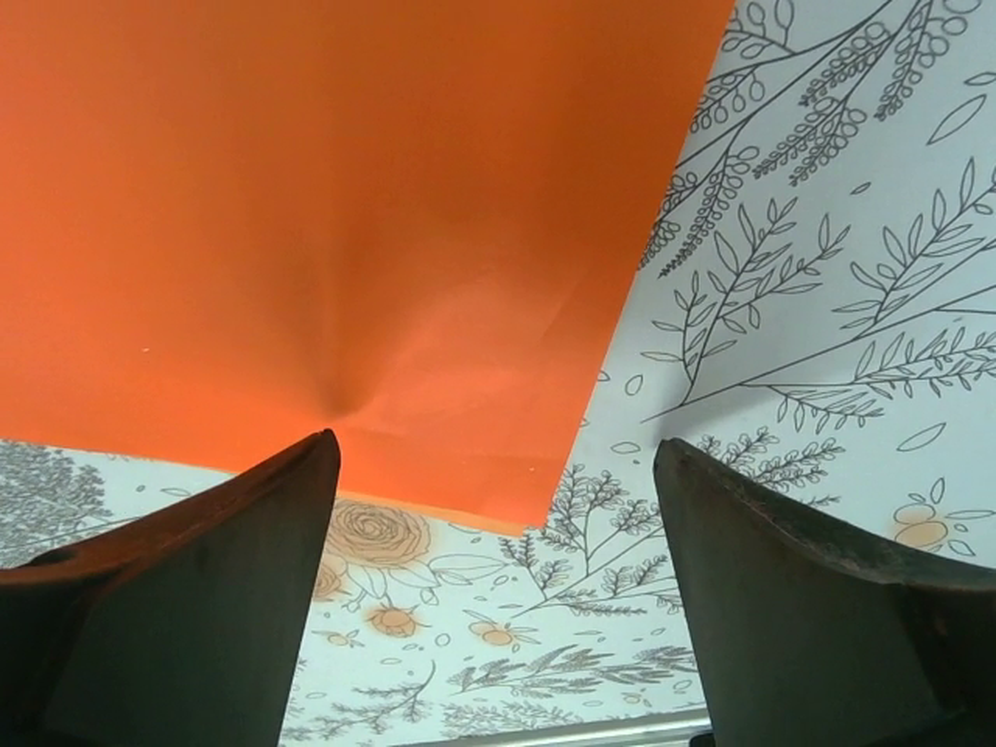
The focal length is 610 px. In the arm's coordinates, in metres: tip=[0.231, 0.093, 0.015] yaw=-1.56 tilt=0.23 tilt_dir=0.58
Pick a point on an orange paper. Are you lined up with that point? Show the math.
Orange paper: at (291, 218)
Where the gripper would land: (497, 431)
Gap right in the image ≈ -0.042 m
Gap up in the image ≈ 0.055 m
Image right, in the arm's axes = (cos(yaw), sin(yaw)) = (cos(-1.56), sin(-1.56)) = (0.011, -1.000)
Image up, in the arm's axes = (-sin(yaw), cos(yaw)) = (1.000, 0.011)
Move = gap right × image right + gap up × image up = -0.042 × (0.011, -1.000) + 0.055 × (1.000, 0.011) = (0.055, 0.043) m
Target = tip + move = (0.231, 0.093) + (0.055, 0.043) = (0.286, 0.136) m
Length of the move = √(0.055² + 0.043²) = 0.070 m
Lined up (within 0.02 m)? 0.070 ≥ 0.02, so no
